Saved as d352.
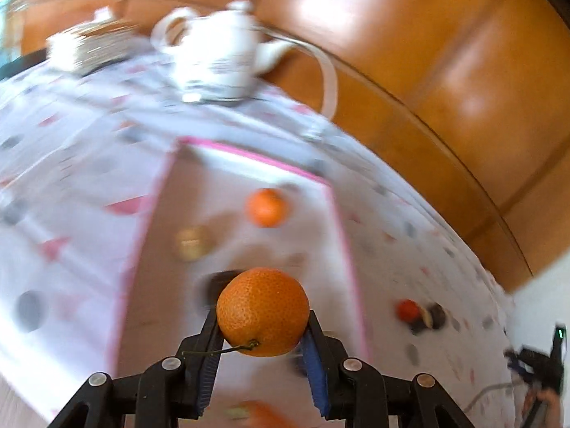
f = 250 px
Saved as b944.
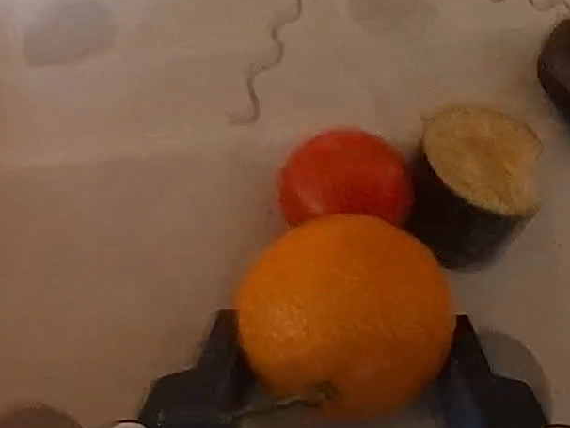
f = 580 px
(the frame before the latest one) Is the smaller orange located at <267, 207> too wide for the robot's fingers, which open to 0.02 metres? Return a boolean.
true
